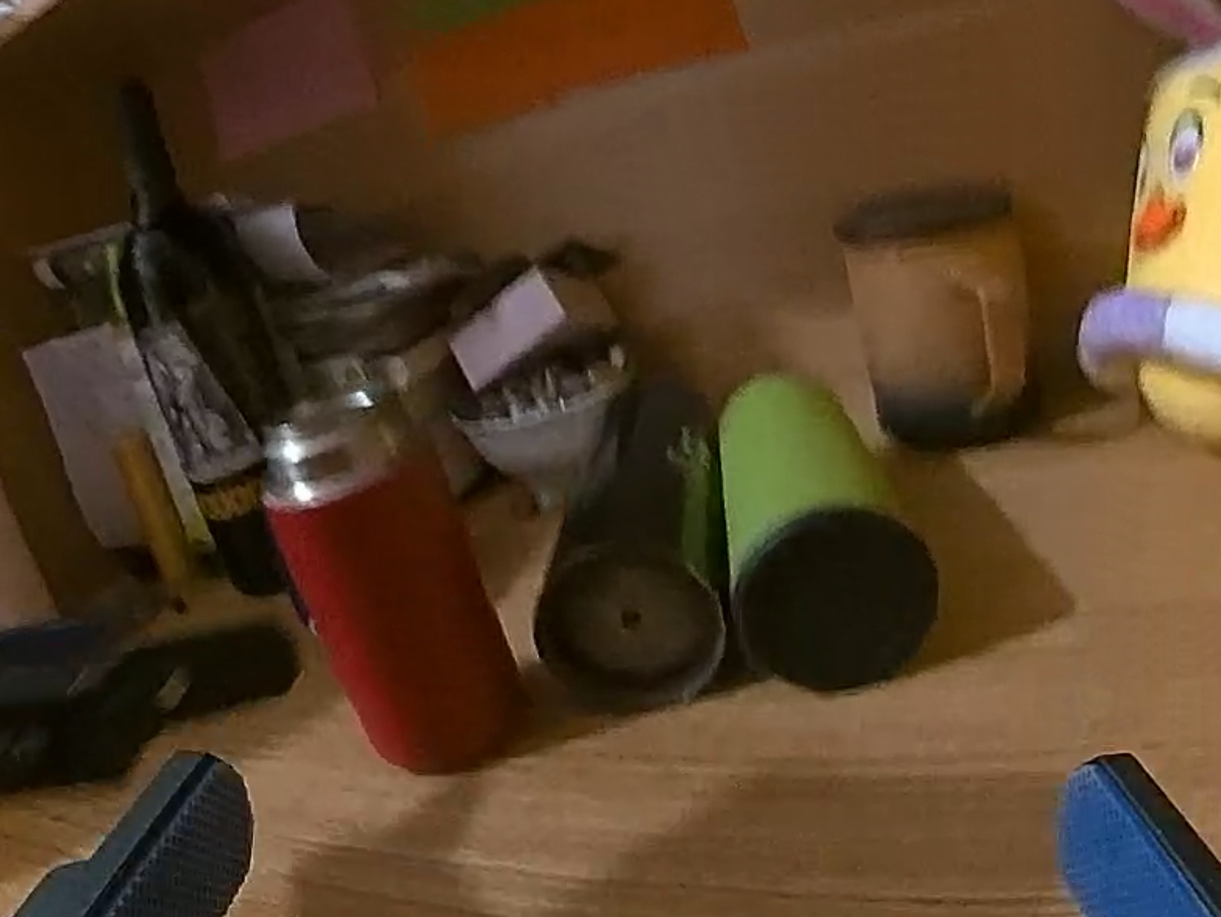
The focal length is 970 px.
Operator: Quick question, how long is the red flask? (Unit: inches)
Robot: That's around 5.2 inches.
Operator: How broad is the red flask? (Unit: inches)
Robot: About 2.3 inches.
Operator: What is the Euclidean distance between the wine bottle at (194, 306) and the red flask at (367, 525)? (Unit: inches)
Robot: Looks like 9.6 inches.
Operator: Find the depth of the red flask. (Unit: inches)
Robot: Close to 11.2 inches.
